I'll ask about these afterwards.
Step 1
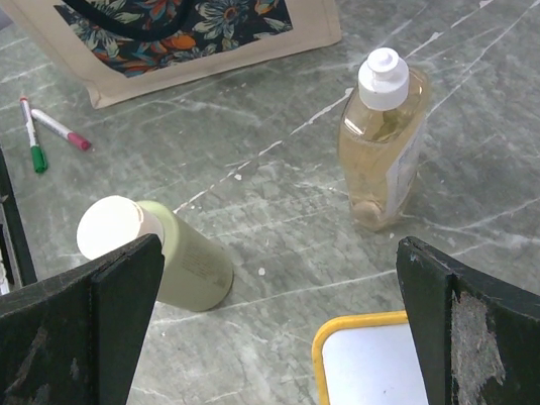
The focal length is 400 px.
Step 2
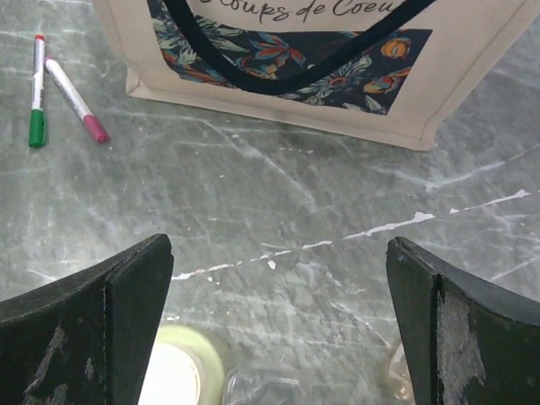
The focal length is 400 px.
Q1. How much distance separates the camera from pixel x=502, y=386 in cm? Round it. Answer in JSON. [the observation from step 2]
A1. {"value_cm": 7}

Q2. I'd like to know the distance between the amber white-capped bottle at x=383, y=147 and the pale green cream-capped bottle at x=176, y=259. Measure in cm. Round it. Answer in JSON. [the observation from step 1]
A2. {"value_cm": 17}

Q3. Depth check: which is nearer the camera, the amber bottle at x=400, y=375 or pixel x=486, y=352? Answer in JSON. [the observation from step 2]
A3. {"value": "pixel x=486, y=352"}

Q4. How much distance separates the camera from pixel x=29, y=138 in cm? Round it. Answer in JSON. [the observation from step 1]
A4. {"value_cm": 55}

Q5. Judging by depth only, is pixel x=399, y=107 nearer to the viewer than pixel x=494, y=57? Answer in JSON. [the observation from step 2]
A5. {"value": false}

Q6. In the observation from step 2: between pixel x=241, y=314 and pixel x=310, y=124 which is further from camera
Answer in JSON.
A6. {"value": "pixel x=310, y=124"}

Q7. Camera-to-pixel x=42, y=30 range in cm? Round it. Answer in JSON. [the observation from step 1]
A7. {"value_cm": 44}

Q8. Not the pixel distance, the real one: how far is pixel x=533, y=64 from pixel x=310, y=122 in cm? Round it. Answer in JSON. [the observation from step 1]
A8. {"value_cm": 25}

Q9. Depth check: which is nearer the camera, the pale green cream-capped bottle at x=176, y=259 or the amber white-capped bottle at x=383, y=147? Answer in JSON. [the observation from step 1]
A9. {"value": "amber white-capped bottle"}

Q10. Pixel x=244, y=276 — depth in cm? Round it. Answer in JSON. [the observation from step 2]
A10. {"value_cm": 38}

